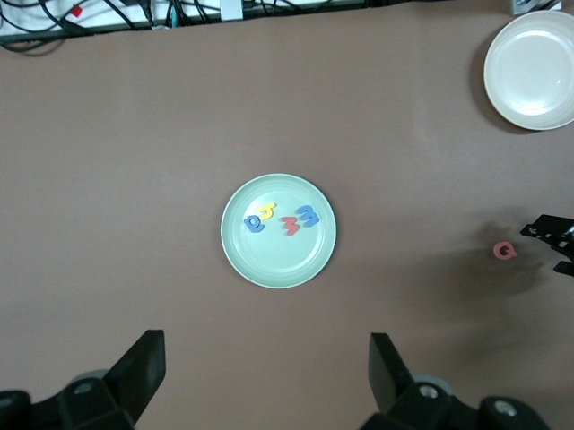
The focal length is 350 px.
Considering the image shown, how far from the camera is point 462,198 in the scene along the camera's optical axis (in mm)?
620

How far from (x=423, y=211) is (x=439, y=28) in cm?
32.6

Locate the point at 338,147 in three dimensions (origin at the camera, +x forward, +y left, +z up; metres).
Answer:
(0.618, -0.087, 0.127)

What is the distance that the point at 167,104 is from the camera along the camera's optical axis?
2.030ft

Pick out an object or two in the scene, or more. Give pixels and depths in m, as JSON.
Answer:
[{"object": "green plate", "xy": [235, 260], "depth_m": 0.608}]

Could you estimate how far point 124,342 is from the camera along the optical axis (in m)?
0.64

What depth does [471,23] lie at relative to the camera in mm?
608

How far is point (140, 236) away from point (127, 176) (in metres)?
0.11

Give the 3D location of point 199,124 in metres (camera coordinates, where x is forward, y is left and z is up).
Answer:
(0.619, 0.161, 0.168)

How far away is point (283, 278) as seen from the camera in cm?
61.3

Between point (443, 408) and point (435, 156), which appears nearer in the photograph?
point (443, 408)

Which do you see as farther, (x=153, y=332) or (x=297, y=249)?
(x=297, y=249)

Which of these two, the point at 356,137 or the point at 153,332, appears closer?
the point at 153,332

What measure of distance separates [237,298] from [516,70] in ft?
2.09

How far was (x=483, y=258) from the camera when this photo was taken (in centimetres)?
62.5

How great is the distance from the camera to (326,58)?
24.12 inches

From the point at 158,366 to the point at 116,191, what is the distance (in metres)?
0.56

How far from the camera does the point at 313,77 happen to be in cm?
61.4
